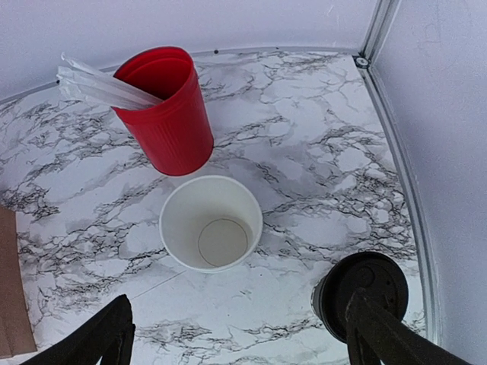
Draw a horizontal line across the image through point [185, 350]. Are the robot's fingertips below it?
No.
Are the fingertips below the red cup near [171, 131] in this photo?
Yes.
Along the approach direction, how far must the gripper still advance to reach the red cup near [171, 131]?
Approximately 8.7 inches.
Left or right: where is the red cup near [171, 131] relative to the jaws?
Left.
